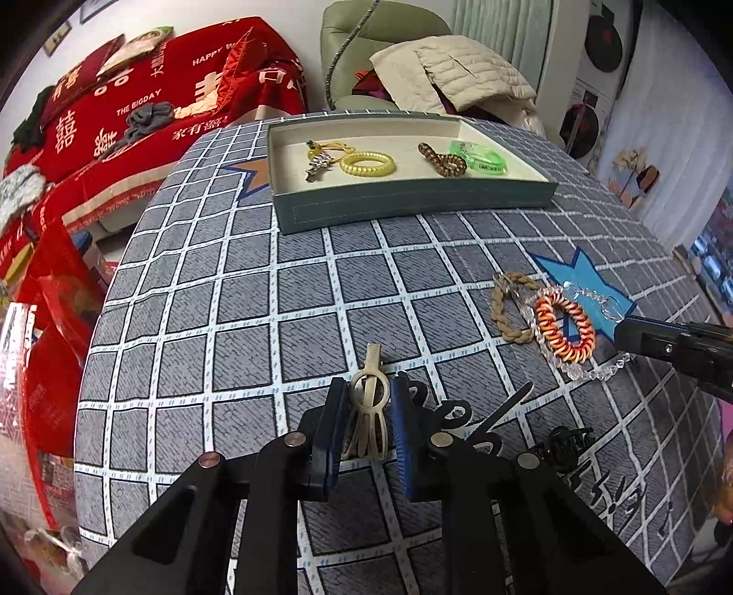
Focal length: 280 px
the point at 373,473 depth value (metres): 0.110
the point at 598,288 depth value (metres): 0.190
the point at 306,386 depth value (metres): 0.133
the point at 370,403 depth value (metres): 0.124
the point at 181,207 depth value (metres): 0.226
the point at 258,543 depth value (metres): 0.041
